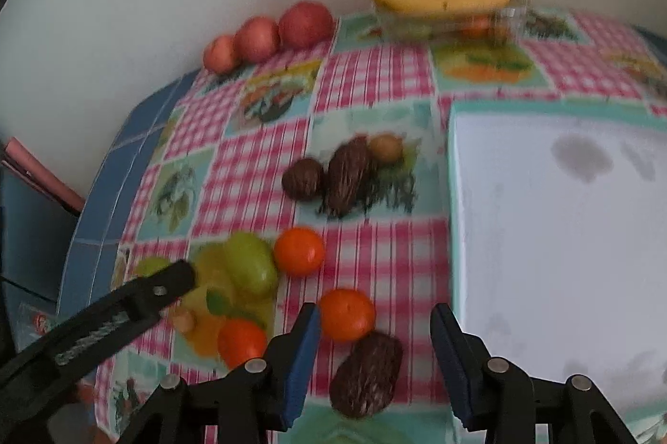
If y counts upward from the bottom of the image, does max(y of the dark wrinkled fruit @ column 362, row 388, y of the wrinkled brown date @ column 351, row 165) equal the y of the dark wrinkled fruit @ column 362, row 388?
no
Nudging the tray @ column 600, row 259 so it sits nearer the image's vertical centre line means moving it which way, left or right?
left
